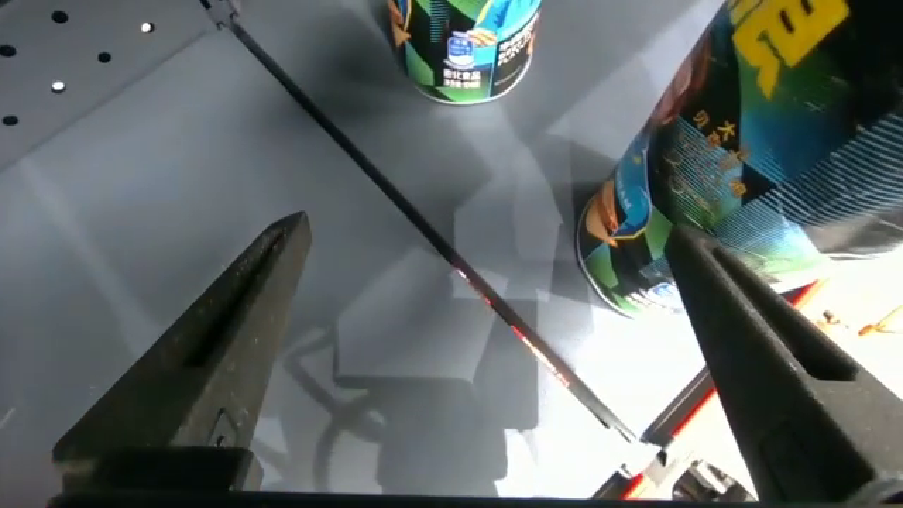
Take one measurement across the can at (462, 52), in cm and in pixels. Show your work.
Real span ≈ 6.4 cm
Opposite edges: (395, 52), (532, 52)
Apparent span = 532 − 395 = 137 px
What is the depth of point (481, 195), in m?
0.222
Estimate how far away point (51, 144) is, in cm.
23.5
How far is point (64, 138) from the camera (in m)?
0.236
